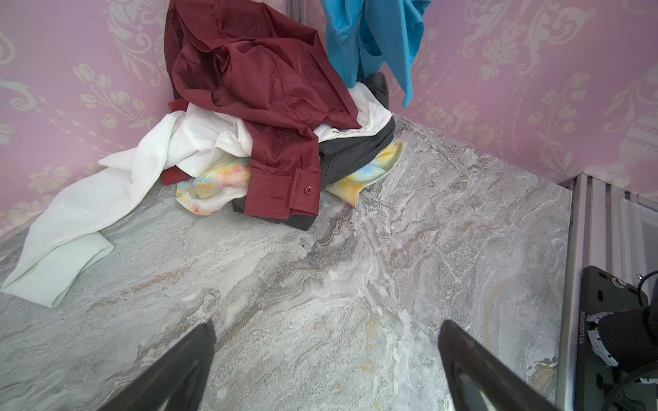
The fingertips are 218 millimeters off the table.
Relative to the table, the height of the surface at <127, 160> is 46 millimeters.
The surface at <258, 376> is 0 millimeters above the table.
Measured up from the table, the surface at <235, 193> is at 54 millimeters.
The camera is 324 millimeters above the table.
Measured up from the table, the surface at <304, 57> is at 137 millimeters.
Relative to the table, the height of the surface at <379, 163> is 25 millimeters.
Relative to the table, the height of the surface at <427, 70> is 75 millimeters.
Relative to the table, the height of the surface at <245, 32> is 147 millimeters.
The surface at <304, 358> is 0 millimeters above the table.
